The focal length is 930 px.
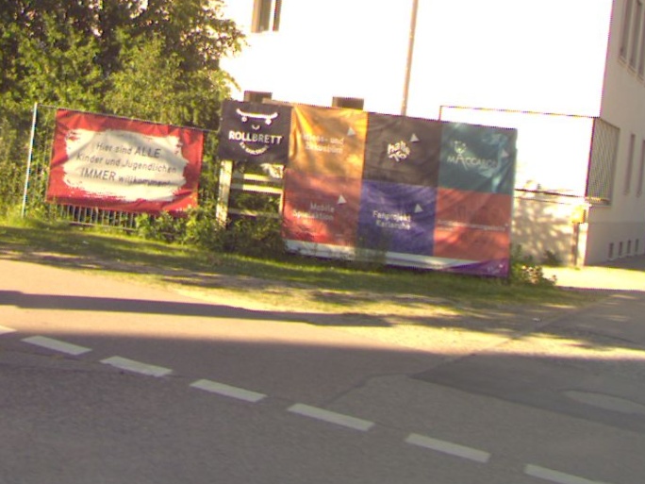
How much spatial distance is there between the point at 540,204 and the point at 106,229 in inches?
574

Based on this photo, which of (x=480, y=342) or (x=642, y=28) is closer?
(x=480, y=342)

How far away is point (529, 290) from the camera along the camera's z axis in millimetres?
17059

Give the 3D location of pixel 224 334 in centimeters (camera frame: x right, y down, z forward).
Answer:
(-87, 79, 836)

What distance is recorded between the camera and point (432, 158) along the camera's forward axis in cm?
1680

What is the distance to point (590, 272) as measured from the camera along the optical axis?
84.6 feet

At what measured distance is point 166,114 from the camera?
1559 centimetres

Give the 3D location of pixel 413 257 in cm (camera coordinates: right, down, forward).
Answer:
(147, 23, 1678)

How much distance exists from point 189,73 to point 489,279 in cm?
743

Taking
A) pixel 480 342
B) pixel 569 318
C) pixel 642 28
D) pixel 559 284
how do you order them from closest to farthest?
1. pixel 480 342
2. pixel 569 318
3. pixel 559 284
4. pixel 642 28

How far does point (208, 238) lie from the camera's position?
51.1 feet

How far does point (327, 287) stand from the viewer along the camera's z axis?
43.9ft

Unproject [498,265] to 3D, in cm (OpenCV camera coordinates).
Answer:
(289, 35, 1712)

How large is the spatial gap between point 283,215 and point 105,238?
323cm

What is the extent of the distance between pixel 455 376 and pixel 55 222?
8.25 metres

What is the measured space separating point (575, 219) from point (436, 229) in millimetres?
10155

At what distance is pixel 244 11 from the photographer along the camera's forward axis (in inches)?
1167

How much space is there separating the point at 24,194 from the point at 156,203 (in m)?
2.22

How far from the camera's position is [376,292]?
1363cm

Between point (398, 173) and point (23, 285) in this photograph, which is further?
point (398, 173)

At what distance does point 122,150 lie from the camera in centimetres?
1507

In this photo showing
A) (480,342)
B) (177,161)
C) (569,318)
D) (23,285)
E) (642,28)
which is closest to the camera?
(23,285)
